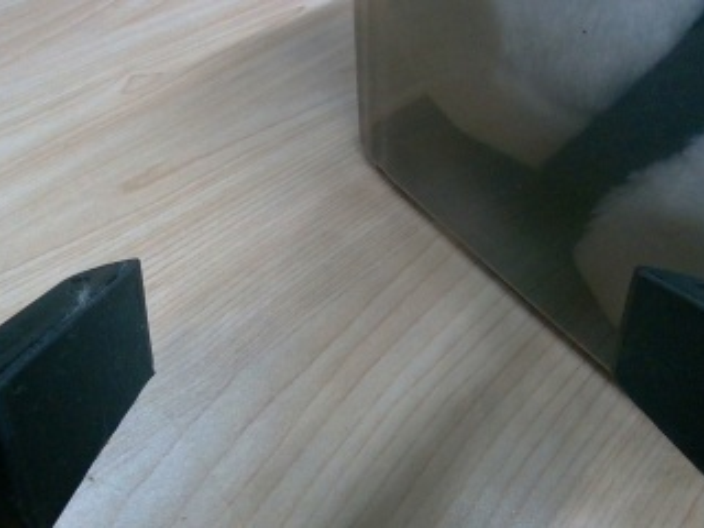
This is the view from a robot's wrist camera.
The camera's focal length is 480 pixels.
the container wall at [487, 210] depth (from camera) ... 0.16 m.
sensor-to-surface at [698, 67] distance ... 0.09 m.
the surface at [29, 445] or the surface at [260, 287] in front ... The surface at [29, 445].
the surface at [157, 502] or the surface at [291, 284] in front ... The surface at [157, 502].
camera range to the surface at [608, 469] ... 0.14 m.
